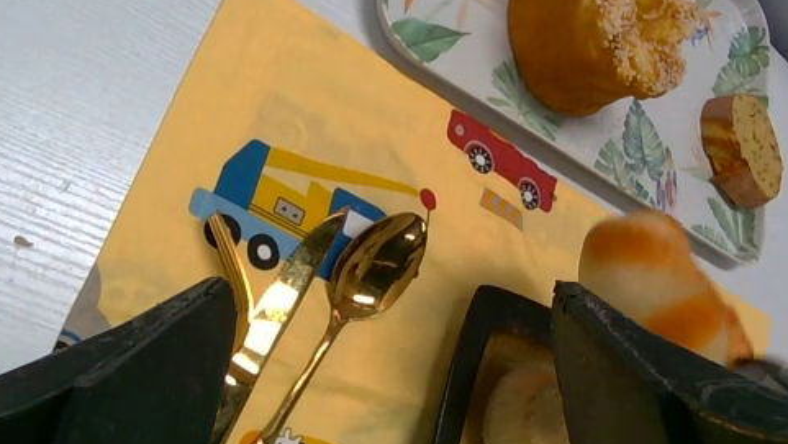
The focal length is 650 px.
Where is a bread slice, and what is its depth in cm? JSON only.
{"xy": [741, 148], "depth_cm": 57.3}
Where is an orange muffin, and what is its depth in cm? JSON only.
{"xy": [605, 18], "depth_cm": 39.2}
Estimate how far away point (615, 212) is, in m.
0.504
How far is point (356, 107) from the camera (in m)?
0.375
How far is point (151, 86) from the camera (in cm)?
31.0
